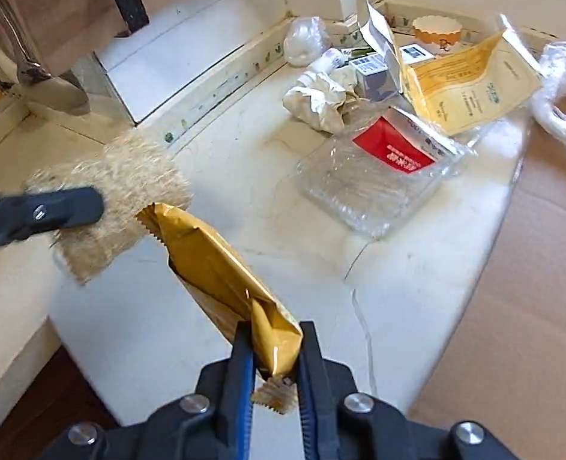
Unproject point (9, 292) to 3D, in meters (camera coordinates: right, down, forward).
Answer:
(-0.297, 0.067, 0.315)

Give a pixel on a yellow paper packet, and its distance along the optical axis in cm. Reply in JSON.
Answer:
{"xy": [465, 87], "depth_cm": 28.4}

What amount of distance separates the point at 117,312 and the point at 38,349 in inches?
4.42

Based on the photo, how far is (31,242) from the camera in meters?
0.35

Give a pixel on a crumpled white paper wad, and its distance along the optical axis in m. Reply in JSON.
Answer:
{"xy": [321, 99], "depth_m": 0.323}

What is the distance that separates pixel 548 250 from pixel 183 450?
250mm

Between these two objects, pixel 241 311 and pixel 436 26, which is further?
pixel 436 26

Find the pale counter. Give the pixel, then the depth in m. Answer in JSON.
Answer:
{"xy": [165, 334], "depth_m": 0.245}

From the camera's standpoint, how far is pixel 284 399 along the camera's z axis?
112mm

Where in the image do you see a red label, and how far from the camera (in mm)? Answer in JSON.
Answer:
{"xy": [395, 143], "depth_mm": 273}

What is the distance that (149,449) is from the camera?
0.06 metres

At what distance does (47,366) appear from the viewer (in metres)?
0.30

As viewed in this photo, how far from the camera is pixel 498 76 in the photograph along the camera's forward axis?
9.99 inches

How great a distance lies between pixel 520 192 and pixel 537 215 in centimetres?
2.4

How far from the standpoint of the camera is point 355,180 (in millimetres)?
287

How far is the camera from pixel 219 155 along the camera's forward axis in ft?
1.15

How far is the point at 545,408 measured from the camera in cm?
15.0

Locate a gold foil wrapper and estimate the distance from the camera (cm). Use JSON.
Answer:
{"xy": [225, 268], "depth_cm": 11.8}

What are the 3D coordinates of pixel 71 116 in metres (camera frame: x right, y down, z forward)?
(-0.299, -0.163, 0.441)

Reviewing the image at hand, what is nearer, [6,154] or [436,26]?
[436,26]

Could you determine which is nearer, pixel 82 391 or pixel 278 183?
pixel 278 183

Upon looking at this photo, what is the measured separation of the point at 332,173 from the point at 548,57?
24.4 cm
